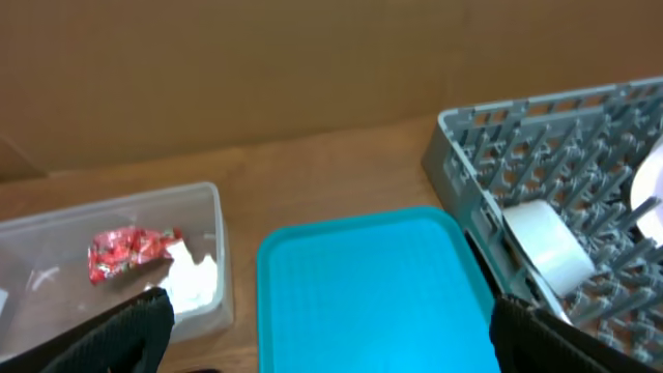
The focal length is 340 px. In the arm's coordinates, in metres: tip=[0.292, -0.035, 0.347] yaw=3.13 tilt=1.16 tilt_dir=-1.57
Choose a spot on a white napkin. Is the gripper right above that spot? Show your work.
White napkin: at (192, 280)
Spot straight below the gripper: below the image
Gap right in the image ~ -0.188 m
Gap up in the image ~ 0.155 m
Image right, in the arm's axes = (cos(yaw), sin(yaw)) = (cos(3.13), sin(3.13)) = (-1.000, 0.012)
Image up, in the arm's axes = (-sin(yaw), cos(yaw)) = (-0.012, -1.000)
Move = gap right * image right + gap up * image up = -0.188 * (-1.000, 0.012) + 0.155 * (-0.012, -1.000) = (0.186, -0.157) m
New position = tip + move = (0.292, -0.035) + (0.186, -0.157) = (0.478, -0.192) m
Length of the move = sqrt(0.186**2 + (-0.157)**2) = 0.243 m
Lined up (within 0.02 m)? 0.243 >= 0.02, so no
